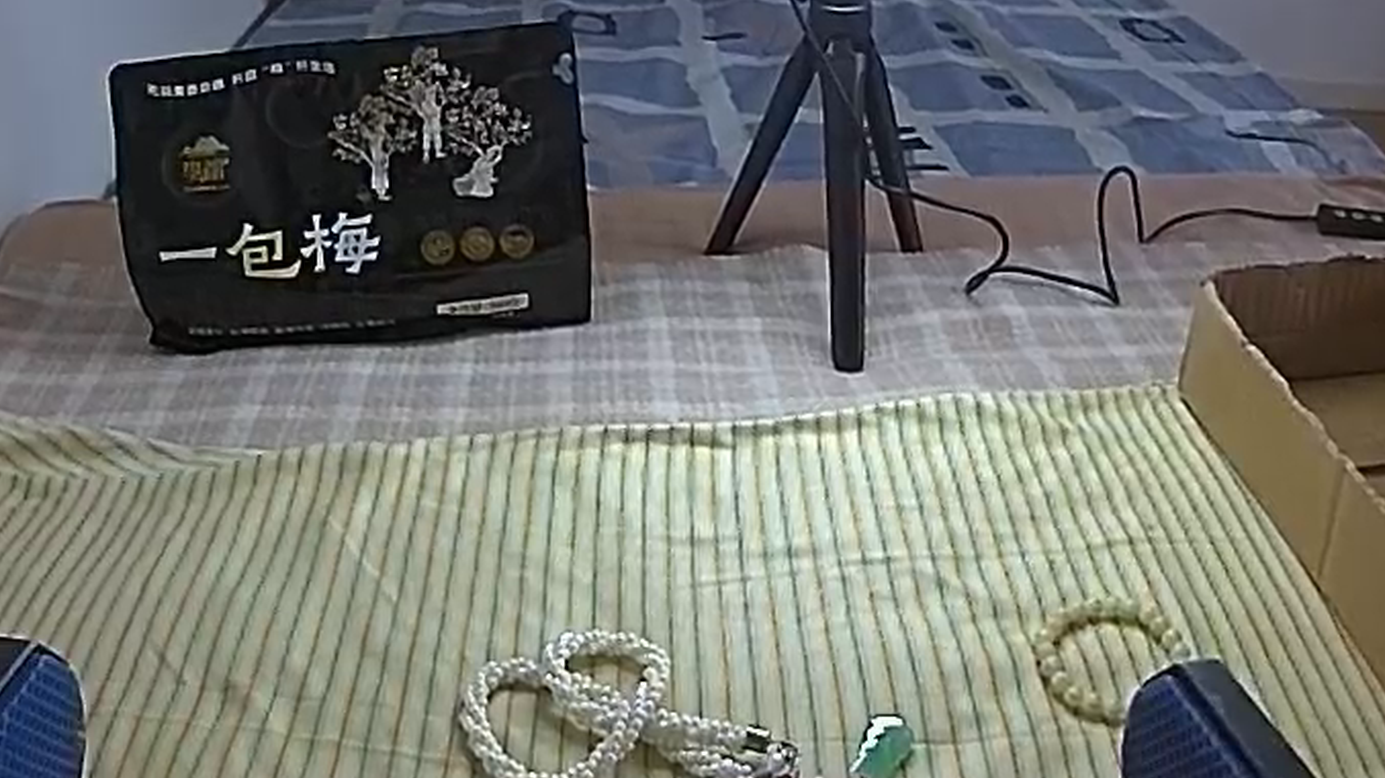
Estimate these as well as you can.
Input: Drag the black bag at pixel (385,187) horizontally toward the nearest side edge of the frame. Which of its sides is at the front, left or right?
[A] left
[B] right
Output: A
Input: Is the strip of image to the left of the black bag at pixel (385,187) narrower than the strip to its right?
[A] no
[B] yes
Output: B
